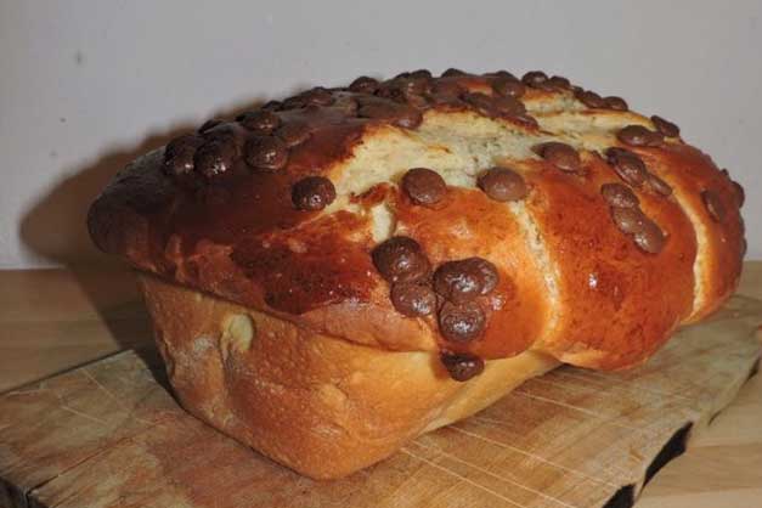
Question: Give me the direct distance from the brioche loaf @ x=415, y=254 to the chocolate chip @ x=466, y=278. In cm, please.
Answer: 1.8 cm

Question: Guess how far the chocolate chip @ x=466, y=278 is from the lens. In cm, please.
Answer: 41.6 cm

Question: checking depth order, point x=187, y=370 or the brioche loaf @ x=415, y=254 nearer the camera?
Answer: the brioche loaf @ x=415, y=254

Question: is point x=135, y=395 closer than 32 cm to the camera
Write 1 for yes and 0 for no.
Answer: 0

